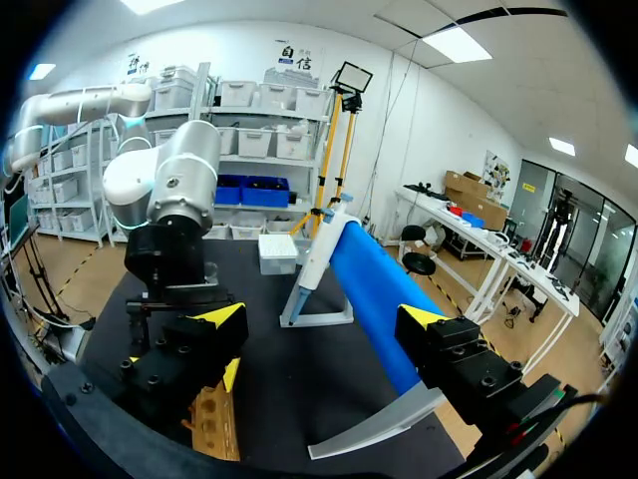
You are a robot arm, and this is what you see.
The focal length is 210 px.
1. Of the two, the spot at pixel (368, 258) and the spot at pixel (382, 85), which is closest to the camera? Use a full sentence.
Depth-wise, of the spot at pixel (368, 258) and the spot at pixel (382, 85), the nearer is the spot at pixel (368, 258).
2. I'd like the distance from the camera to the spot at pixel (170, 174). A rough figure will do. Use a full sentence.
From where the picture was taken, the spot at pixel (170, 174) is about 20 cm away.
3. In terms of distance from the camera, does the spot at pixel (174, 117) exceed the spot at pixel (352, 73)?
Yes.
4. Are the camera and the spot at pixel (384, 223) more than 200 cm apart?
Yes.
